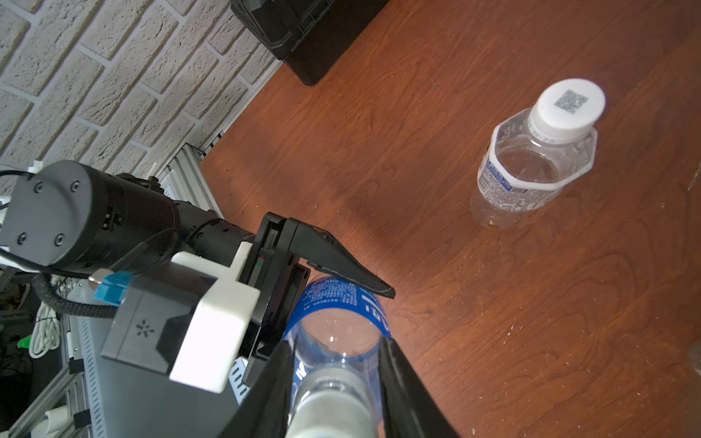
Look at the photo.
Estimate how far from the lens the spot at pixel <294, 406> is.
0.077 m
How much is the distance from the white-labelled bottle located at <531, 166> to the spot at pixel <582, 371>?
0.249 m
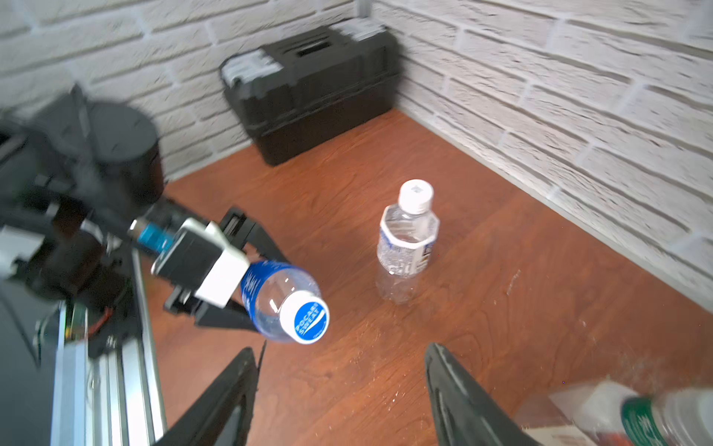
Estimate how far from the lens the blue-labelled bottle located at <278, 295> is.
0.171 m
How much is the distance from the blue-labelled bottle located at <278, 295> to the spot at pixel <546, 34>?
0.536 m
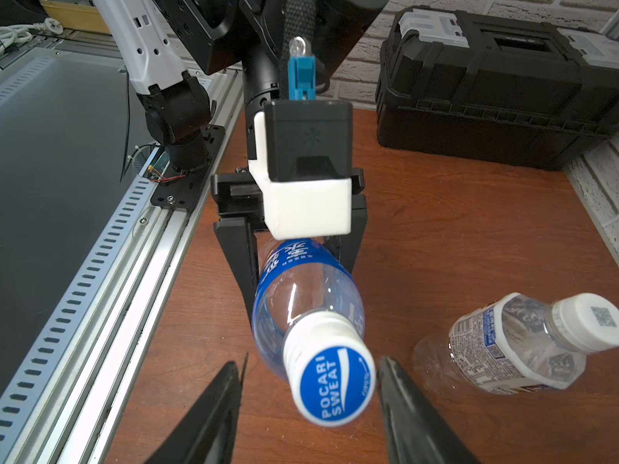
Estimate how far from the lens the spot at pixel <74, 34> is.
0.663 m
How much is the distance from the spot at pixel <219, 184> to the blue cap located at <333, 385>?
0.126 m
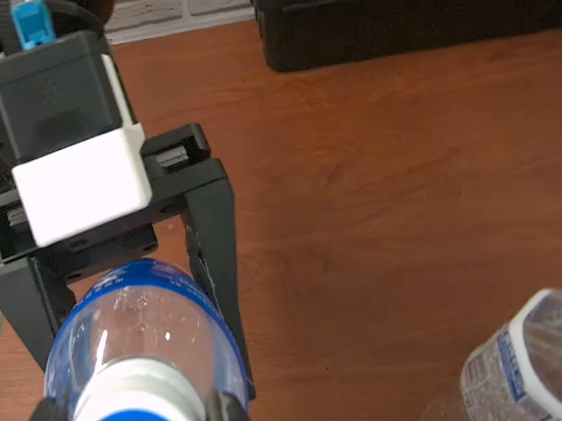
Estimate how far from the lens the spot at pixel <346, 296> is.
0.432 m
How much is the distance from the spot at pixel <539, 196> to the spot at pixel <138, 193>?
0.460 m
